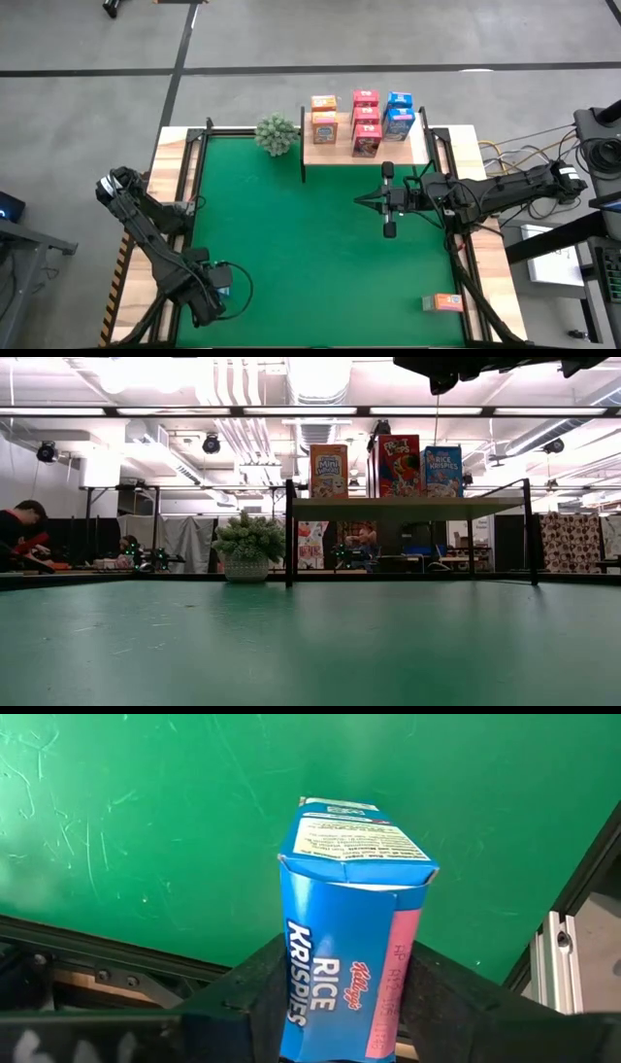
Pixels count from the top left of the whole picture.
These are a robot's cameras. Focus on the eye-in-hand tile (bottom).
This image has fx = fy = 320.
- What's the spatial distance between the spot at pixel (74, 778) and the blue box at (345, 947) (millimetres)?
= 204
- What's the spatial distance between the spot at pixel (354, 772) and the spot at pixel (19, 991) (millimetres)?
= 263
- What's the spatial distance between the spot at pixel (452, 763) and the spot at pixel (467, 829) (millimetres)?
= 43
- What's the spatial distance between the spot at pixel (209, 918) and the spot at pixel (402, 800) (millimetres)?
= 155
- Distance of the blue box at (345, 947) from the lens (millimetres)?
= 83
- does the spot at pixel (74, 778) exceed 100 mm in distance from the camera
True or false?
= True.
